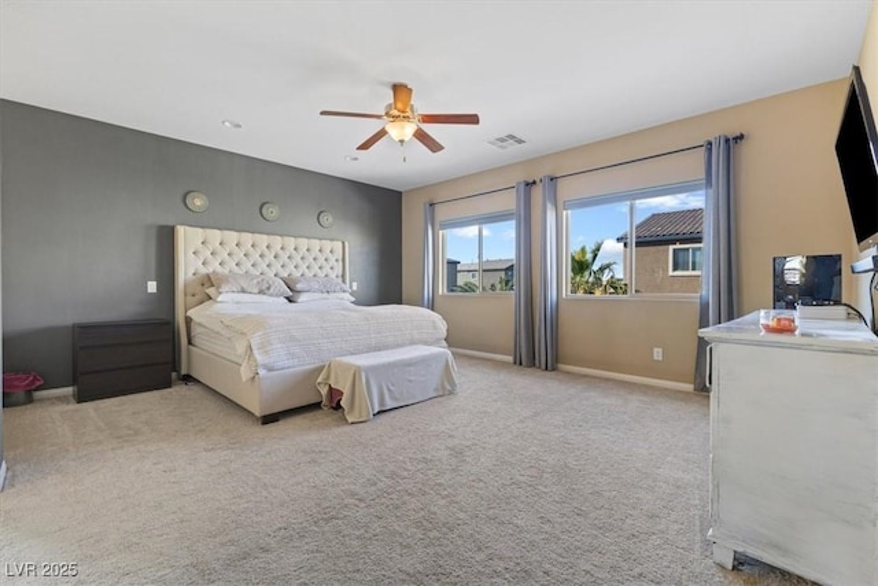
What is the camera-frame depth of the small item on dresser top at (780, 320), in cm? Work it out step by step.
Edge pixels: (759, 320), (797, 320)
Physical span across the view ≈ 14.0 cm
Apparent span = 797 - 759 = 38 px
Focal length ≈ 390 px
Depth = focal length × physical span / apparent span = 390 × 14.0 / 38 = 143.7 cm
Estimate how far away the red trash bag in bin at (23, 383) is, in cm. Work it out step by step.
Edge pixels: (2, 383), (43, 381)
Physical span across the view ≈ 34.6 cm
Apparent span = √((43 - 2)² + (383 - 381)²) = 41 px
Depth = focal length × physical span / apparent span = 390 × 34.6 / 41 = 329.1 cm
